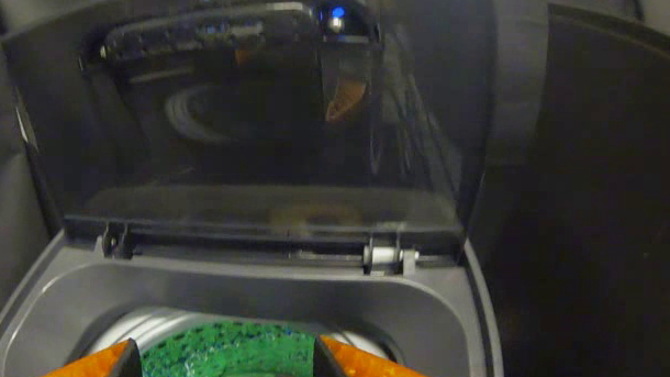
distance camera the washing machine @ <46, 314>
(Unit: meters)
0.213m
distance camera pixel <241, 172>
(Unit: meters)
0.252m
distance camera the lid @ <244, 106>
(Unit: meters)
0.223m
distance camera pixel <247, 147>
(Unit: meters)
0.241m
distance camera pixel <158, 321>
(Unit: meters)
0.287m
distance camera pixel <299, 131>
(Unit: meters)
0.235m
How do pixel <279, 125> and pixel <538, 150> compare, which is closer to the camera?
pixel <279, 125>
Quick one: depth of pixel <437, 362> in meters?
0.224m
